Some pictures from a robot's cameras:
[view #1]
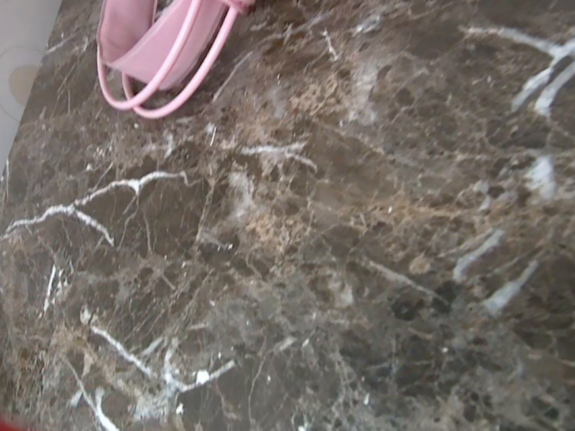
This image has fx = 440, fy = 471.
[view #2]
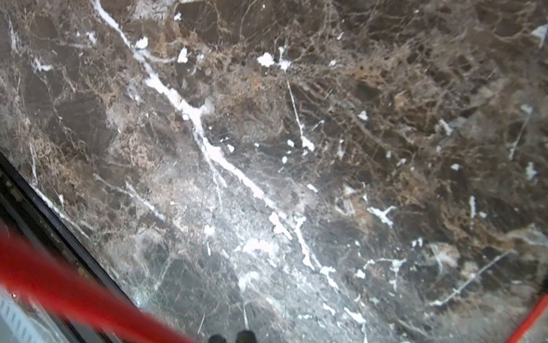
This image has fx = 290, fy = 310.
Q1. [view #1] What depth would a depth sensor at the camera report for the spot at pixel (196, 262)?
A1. The spot at pixel (196, 262) sits about 0.271 m away.

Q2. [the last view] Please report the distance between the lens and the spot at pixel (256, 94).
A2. Around 0.191 m.

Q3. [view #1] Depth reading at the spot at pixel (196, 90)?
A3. I'd say 0.325 m.

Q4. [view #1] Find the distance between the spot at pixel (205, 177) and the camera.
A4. It's 0.291 m away.

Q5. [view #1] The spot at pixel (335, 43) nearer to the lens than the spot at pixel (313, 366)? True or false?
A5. False

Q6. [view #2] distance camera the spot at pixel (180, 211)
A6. That's 0.215 m.

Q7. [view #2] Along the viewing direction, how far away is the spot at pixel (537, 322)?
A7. About 0.161 m.

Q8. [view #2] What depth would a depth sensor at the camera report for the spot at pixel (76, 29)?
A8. Estimated at 0.230 m.

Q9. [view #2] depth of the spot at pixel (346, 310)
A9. I'd estimate 0.186 m.

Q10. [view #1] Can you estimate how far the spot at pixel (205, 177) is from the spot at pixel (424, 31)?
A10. That's roughly 0.150 m.

